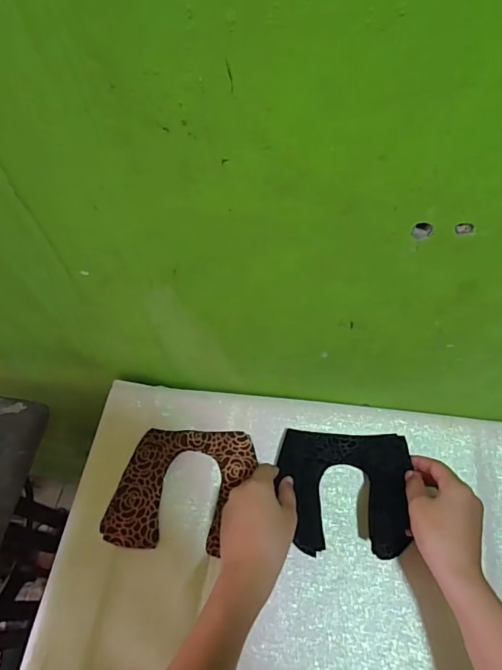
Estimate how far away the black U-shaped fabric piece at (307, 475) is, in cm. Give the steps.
Edges: (276, 466), (412, 466)
True size ≈ 14.2 cm
Apparent size = 412 − 276 = 136 px
Focal length ≈ 460 px
Distance = focal length × true size ÷ apparent size = 460 × 14.2 ÷ 136 = 48.0 cm
